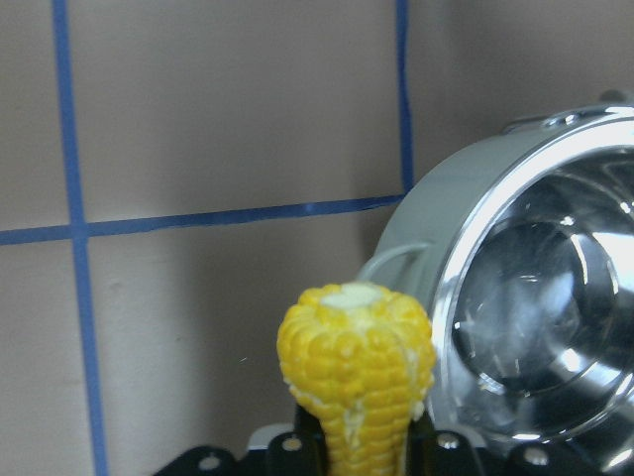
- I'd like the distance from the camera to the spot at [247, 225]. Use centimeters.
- 34.3 centimeters
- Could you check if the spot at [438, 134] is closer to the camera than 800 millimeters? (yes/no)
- yes
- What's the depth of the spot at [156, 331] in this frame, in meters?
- 0.340 meters
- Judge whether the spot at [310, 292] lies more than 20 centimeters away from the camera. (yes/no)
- no
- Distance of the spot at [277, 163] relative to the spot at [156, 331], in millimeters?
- 154 millimeters
